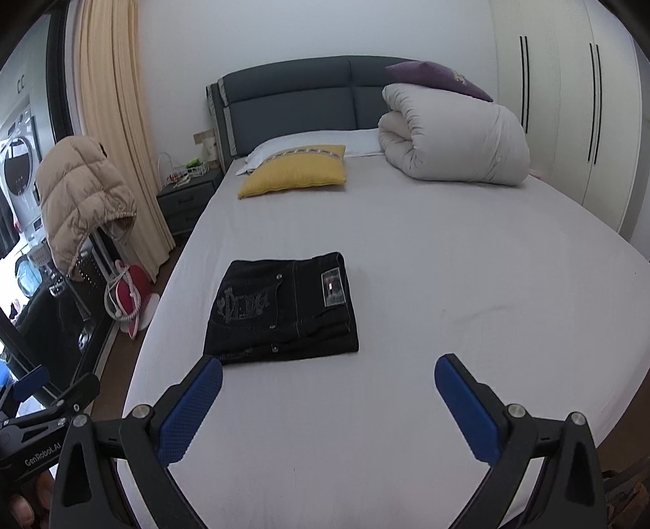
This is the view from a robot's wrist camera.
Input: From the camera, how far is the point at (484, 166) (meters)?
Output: ~0.863 m.
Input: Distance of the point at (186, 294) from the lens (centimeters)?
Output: ~54.3 cm.
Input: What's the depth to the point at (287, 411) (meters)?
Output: ~0.308 m.
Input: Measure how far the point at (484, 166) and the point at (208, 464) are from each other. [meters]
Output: ~1.212 m.
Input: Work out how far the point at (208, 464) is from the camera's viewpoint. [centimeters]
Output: ~23.9 cm.
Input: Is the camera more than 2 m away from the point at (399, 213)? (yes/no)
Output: No.
